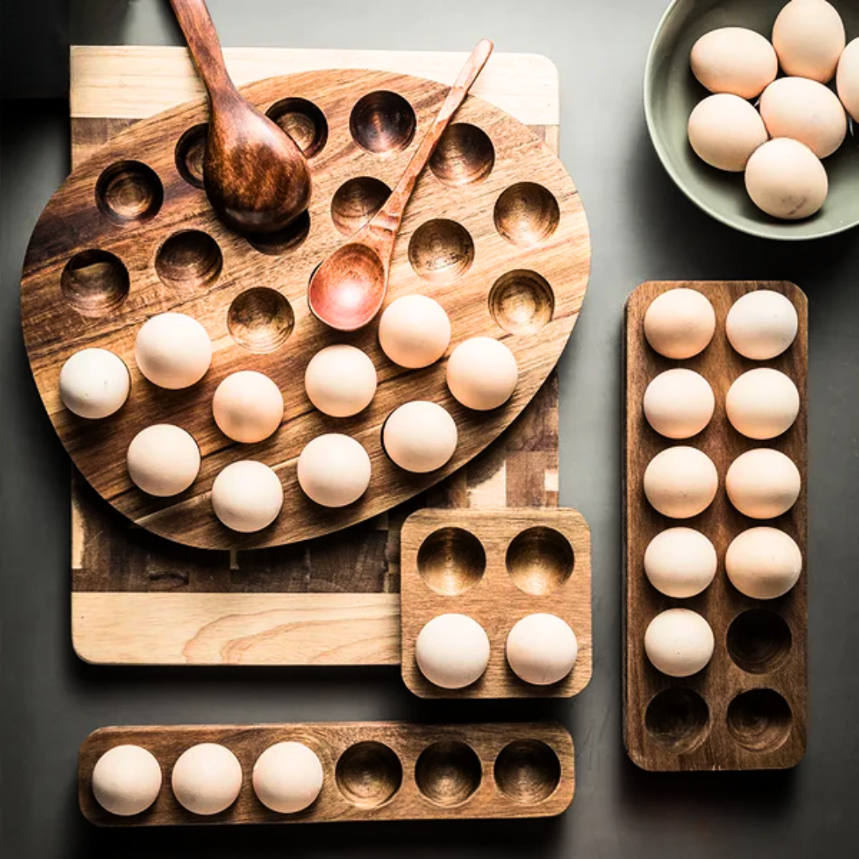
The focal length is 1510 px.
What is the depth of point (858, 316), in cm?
99.0
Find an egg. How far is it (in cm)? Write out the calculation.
Pixel: (733, 62)
Edge pixels: (690, 54), (777, 68)
Span in the image = sqrt((777 - 690)^2 + (68 - 54)^2) = 88 px
Physical span ≈ 5.4 cm
Distance from the camera = focal length * physical span / span in the image = 1510 * 5.4 / 88 = 92.7 cm
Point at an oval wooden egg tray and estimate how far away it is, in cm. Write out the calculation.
Pixel: (258, 285)
Edge pixels: (30, 363), (580, 204)
Span in the image = sqrt((580 - 30)^2 + (363 - 204)^2) = 573 px
Physical span ≈ 35.2 cm
Distance from the camera = focal length * physical span / span in the image = 1510 * 35.2 / 573 = 92.8 cm
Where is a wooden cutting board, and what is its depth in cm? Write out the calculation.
Pixel: (302, 576)
Edge pixels: (250, 662), (332, 52)
Span in the image = sqrt((332 - 250)^2 + (662 - 52)^2) = 615 px
Physical span ≈ 38.3 cm
Distance from the camera = focal length * physical span / span in the image = 1510 * 38.3 / 615 = 94.0 cm
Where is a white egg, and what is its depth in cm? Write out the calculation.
Pixel: (172, 351)
Edge pixels: (138, 331), (207, 369)
Span in the image = sqrt((207 - 138)^2 + (369 - 331)^2) = 79 px
Physical span ≈ 4.7 cm
Distance from the camera = focal length * physical span / span in the image = 1510 * 4.7 / 79 = 89.8 cm
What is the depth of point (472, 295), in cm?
92.9
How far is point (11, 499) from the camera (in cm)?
95.4
